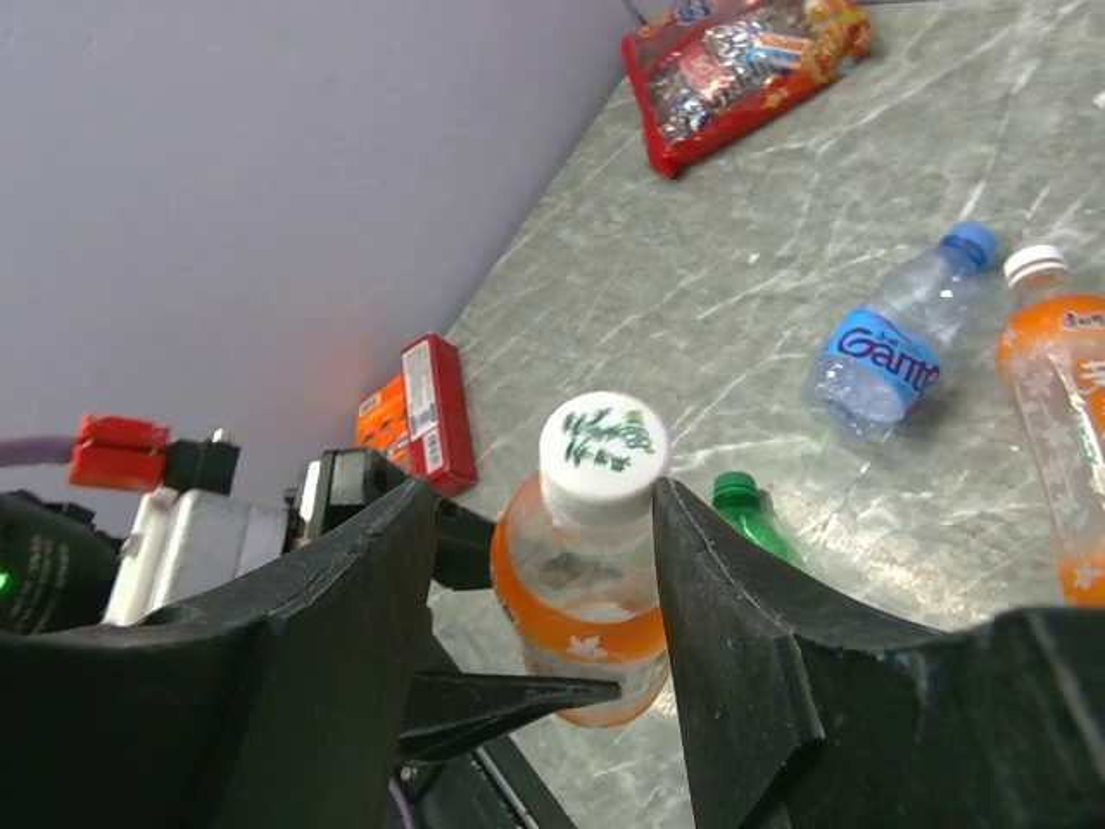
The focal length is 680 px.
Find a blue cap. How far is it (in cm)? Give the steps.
Pixel: (969, 237)
Edges: (953, 228), (995, 255)
Apparent size = √((995 - 953)² + (255 - 228)²) = 50 px
Physical size ≈ 3.1 cm
Depth = focal length · physical size / apparent size = 680 · 3.1 / 50 = 42.2 cm
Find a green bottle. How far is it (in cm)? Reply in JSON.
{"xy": [738, 505], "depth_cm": 46.6}
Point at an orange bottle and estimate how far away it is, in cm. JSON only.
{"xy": [1054, 341], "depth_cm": 35.3}
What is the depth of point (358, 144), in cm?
70.0
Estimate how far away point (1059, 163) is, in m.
0.456
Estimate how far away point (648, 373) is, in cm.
59.4
